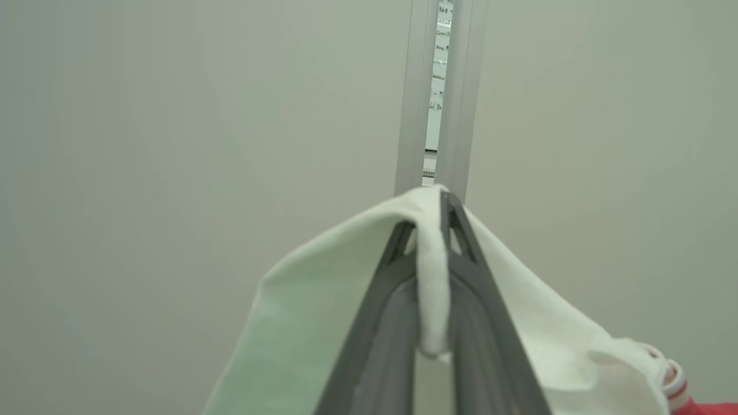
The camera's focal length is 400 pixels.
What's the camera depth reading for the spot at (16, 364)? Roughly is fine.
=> About 391 mm.
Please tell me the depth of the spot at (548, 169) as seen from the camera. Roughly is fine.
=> About 470 mm.
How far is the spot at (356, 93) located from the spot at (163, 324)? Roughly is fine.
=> About 300 mm.
